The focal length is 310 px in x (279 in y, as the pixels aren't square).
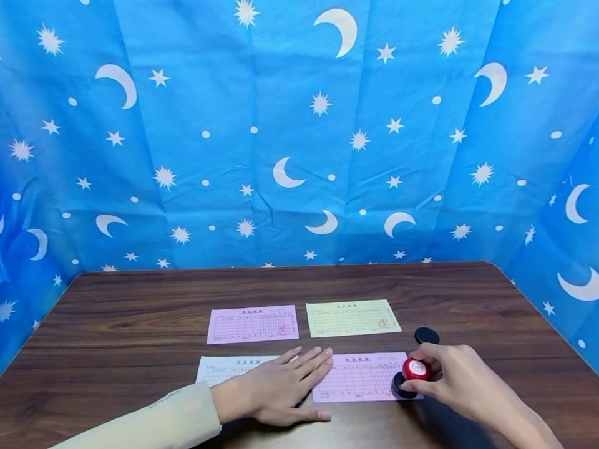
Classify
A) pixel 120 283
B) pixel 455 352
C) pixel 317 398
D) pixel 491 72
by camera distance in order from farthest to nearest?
pixel 120 283 > pixel 491 72 > pixel 317 398 > pixel 455 352

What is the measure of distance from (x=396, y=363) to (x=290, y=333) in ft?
0.62

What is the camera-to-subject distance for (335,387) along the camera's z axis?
19.55 inches

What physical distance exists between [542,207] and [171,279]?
0.81 m

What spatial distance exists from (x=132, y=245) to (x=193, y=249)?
0.14 metres

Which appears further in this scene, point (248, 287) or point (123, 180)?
point (248, 287)

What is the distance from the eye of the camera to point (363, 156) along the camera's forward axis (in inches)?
24.03

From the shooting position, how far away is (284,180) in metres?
0.62

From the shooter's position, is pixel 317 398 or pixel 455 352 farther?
pixel 317 398

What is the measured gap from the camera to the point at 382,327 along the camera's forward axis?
59.7cm

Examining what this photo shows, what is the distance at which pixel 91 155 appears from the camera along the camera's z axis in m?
0.56

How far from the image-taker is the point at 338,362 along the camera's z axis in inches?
21.00

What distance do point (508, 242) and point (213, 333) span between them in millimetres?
666

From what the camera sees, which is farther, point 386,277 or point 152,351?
point 386,277

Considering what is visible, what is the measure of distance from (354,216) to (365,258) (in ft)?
0.43

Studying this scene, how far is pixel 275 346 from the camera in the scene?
56.3 cm

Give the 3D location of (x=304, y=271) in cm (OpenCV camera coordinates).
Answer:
(1.2, 12.6, 74.8)

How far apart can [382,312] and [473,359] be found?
0.24 metres

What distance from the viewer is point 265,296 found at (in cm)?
66.2

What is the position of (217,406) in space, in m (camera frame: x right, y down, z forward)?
(-0.102, 0.251, 0.376)

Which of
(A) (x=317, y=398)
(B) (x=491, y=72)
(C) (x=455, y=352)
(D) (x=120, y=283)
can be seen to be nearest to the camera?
(C) (x=455, y=352)

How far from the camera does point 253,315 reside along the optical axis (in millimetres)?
610

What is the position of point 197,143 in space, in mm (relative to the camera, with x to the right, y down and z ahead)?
(-193, -168, 564)
